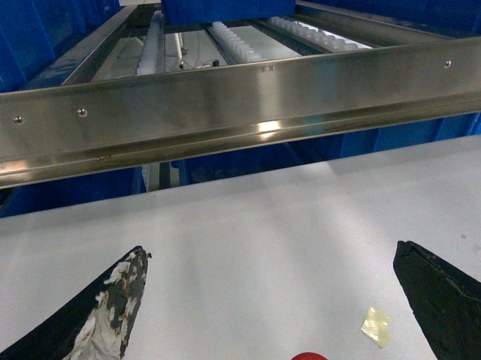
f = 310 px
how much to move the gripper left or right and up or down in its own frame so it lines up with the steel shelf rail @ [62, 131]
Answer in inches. left by 7.6 inches; down by 1.4 inches
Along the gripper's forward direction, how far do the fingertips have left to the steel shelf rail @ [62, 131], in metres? 0.213 metres
